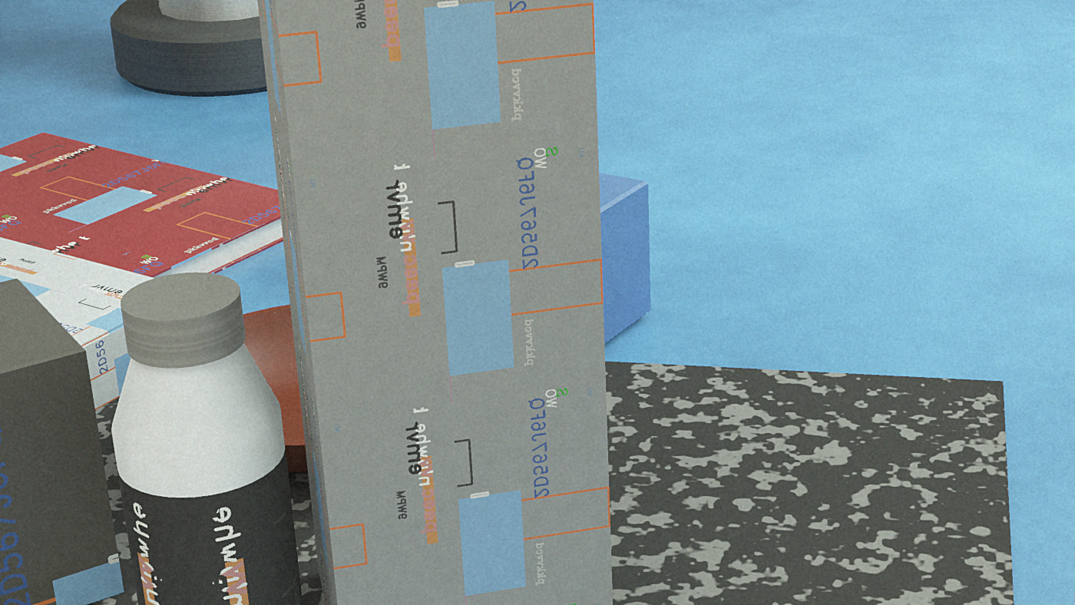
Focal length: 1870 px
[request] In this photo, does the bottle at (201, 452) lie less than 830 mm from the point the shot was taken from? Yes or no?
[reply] yes
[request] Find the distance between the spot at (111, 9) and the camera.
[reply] 1183 mm
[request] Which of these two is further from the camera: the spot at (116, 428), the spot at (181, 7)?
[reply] the spot at (181, 7)
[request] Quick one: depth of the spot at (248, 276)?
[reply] 778 mm
